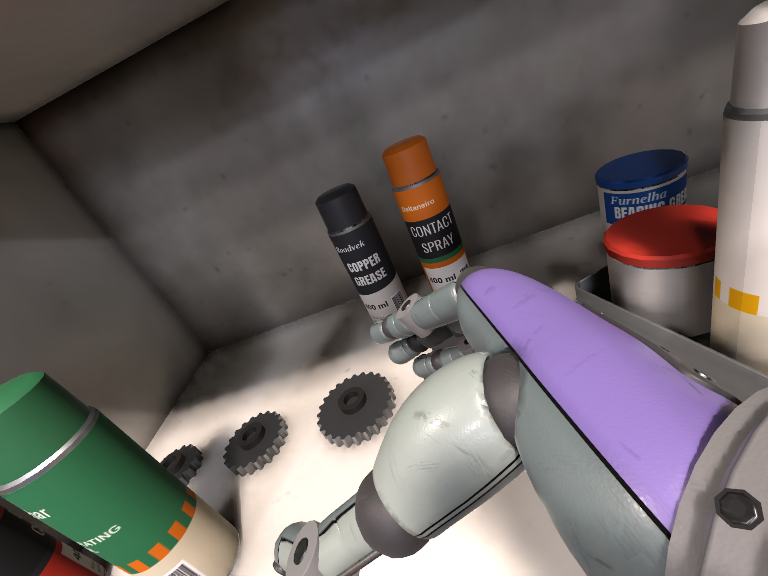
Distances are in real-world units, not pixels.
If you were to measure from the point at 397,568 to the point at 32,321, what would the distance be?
1.622 feet

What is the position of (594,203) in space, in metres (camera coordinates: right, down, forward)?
(0.330, -0.133, 0.555)

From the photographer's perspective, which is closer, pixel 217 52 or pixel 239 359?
pixel 217 52

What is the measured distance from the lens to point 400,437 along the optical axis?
0.282 feet

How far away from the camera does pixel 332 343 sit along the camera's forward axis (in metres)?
0.542

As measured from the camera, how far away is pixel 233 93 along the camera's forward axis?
47.6cm

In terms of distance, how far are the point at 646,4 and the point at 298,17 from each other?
16.81 inches

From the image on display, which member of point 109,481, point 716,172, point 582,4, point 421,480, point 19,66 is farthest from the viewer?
point 716,172

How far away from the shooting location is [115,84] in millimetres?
469

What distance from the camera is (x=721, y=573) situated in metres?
0.037

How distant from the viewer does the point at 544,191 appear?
54.5cm

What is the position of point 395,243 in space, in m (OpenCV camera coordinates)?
(0.019, -0.073, 0.585)

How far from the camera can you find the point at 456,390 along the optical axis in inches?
3.16

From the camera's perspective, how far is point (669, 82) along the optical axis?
47.5 cm

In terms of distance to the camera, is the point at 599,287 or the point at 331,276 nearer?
the point at 599,287

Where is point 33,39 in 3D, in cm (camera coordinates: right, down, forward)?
(-31.5, -22.3, 31.8)

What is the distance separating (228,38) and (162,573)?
55.9 cm

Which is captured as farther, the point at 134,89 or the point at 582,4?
the point at 134,89

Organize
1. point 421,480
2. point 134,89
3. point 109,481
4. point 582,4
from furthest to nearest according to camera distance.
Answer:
point 134,89
point 582,4
point 109,481
point 421,480

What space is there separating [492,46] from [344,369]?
18.16 inches

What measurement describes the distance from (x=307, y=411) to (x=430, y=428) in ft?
1.280

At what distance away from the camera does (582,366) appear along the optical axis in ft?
0.215

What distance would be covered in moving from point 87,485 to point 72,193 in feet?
1.623
